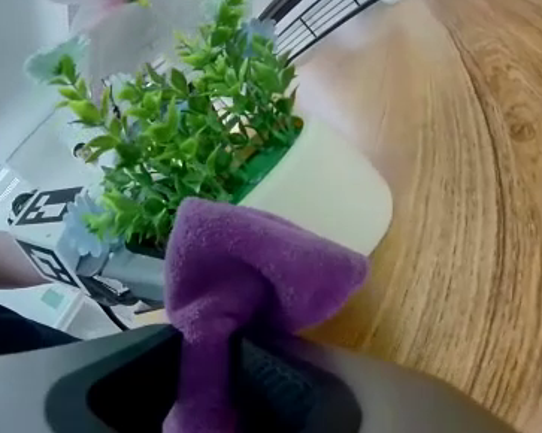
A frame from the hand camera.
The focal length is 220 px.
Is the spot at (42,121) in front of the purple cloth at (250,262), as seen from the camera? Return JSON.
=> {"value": false}
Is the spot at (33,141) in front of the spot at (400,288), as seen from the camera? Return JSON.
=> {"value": false}
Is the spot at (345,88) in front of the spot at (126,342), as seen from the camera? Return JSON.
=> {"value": false}
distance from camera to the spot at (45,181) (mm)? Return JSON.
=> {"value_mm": 1901}
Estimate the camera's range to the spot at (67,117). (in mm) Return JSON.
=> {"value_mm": 1914}
